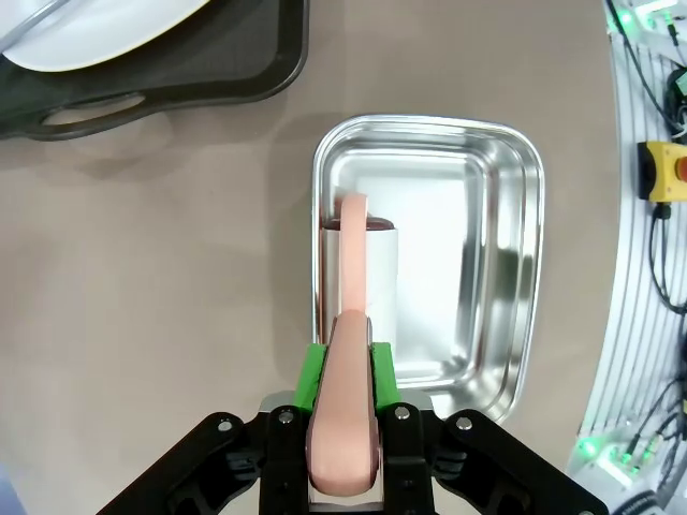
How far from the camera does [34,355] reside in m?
0.24

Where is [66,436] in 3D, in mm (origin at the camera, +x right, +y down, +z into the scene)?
(-240, 150, 255)

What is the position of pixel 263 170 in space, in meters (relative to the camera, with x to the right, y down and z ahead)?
(-0.049, -0.058, 0.234)

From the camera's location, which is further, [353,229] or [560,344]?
[560,344]

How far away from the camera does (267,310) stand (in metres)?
0.25

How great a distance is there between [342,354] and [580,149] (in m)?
0.24

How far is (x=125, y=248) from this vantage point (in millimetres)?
234

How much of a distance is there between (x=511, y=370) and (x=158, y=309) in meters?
0.23

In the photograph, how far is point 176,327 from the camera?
0.25 m

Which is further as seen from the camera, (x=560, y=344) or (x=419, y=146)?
(x=560, y=344)

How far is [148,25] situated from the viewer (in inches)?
7.29

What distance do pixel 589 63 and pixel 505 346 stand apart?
0.756 ft

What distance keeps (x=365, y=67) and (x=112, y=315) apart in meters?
0.24

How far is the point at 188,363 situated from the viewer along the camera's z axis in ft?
0.83

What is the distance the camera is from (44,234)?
0.741 feet

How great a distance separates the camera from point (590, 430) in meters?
0.48

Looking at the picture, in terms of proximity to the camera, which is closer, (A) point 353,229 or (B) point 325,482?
(B) point 325,482

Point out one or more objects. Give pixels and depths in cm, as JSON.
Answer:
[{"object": "pan", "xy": [505, 269], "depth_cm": 23.5}, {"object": "pink handle", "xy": [353, 269], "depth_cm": 17.3}]
